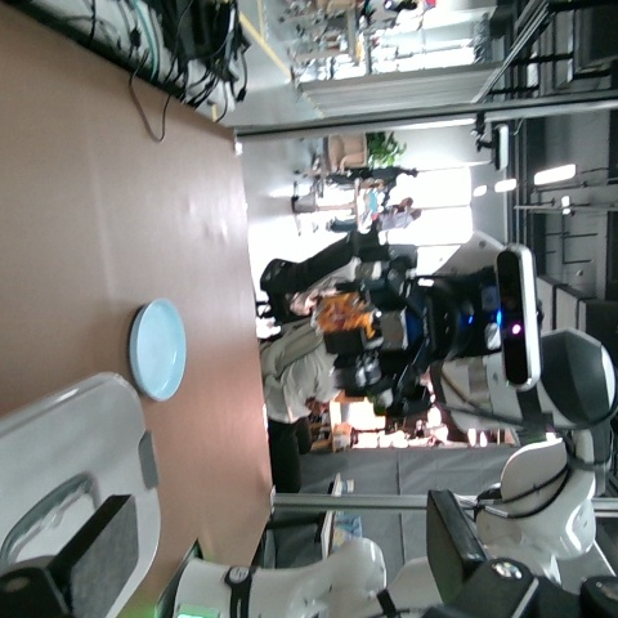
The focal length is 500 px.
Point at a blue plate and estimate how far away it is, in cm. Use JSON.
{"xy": [156, 335], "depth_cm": 91.0}
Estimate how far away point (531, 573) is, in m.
0.105
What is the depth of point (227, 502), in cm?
125.6
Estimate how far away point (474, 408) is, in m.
0.397
